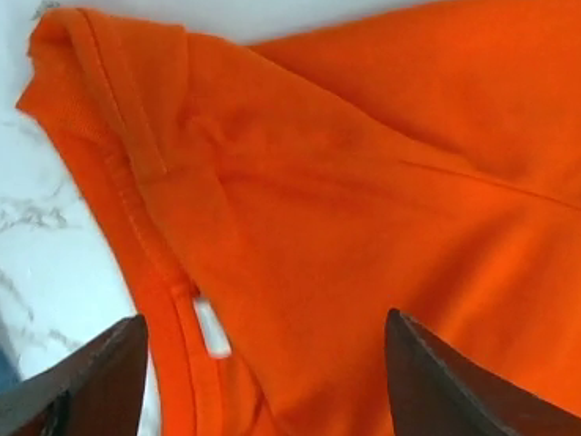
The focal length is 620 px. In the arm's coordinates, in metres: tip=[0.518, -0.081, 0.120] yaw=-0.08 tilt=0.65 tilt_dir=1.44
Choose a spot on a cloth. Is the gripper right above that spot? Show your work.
Cloth: pixel (521, 167)
Where the gripper would land: (256, 237)
Offset right in the picture ≈ 0.107 m
Offset up in the picture ≈ 0.027 m
Picture right, in the arm's axes = (cos(yaw), sin(yaw)) = (cos(-0.08), sin(-0.08)) = (0.997, -0.080)
Picture up, in the arm's axes = (-sin(yaw), cos(yaw)) = (0.080, 0.997)
Move = offset right × picture right + offset up × picture up = 0.107 × (0.997, -0.080) + 0.027 × (0.080, 0.997) = (0.109, 0.018) m
Goal = tip + move = (0.518, -0.081) + (0.109, 0.018) = (0.627, -0.063) m
Length of the move = √(0.109² + 0.018²) = 0.110 m
Lined up (within 0.02 m)? 0.110 ≥ 0.02, so no
